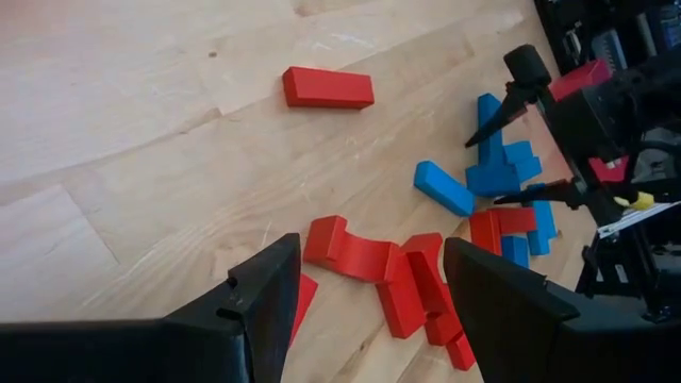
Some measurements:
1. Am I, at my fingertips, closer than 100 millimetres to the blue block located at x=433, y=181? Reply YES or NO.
NO
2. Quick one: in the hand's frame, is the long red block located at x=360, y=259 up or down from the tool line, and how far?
74 millimetres down
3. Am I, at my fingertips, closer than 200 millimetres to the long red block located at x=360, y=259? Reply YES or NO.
YES
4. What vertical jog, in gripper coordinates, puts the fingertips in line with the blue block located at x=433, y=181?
42 millimetres down
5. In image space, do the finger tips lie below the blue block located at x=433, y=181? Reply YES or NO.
YES
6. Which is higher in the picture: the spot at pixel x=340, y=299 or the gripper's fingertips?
the gripper's fingertips
